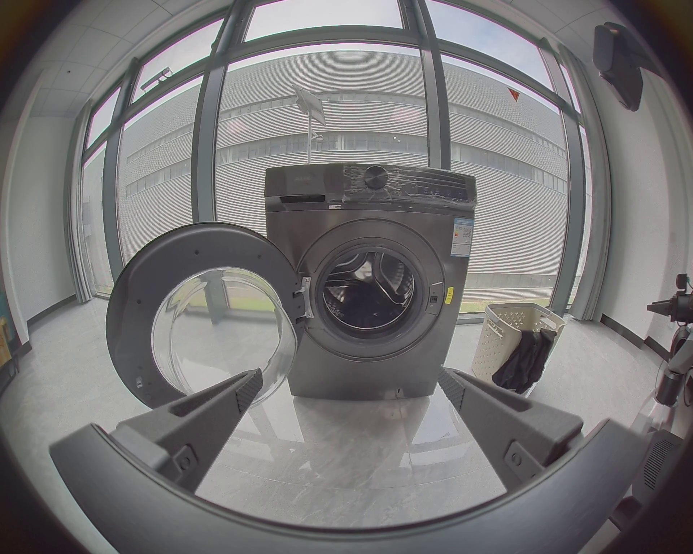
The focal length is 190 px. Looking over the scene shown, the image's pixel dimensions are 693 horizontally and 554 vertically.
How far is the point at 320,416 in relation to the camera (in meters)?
0.610

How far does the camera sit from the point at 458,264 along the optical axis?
498 mm

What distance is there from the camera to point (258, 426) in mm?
539

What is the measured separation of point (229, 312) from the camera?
33.6cm

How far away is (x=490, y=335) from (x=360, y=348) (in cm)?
58.1

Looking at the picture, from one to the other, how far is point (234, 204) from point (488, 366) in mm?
1693

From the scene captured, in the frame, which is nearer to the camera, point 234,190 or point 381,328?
point 381,328

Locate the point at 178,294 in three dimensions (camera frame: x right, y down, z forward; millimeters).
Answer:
(-287, 30, 255)

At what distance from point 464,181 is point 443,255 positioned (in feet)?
0.715

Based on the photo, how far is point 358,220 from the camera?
473 mm

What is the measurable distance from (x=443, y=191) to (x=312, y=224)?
359mm

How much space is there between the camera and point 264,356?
0.394 meters

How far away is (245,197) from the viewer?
1077mm

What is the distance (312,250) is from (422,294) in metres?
0.343

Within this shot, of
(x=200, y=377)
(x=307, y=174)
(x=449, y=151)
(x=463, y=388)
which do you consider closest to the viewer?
(x=463, y=388)

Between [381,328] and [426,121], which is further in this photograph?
[426,121]

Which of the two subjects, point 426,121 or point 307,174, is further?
point 426,121

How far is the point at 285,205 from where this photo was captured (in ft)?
1.517

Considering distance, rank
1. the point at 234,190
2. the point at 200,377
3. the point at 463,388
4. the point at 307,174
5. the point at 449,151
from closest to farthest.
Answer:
1. the point at 463,388
2. the point at 200,377
3. the point at 307,174
4. the point at 449,151
5. the point at 234,190

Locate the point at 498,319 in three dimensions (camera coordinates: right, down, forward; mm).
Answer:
(612, 171, 616)

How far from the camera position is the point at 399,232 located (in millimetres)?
481

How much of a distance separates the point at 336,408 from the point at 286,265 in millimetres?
597

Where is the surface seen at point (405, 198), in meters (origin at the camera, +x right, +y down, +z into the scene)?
(0.150, -0.199, 0.443)
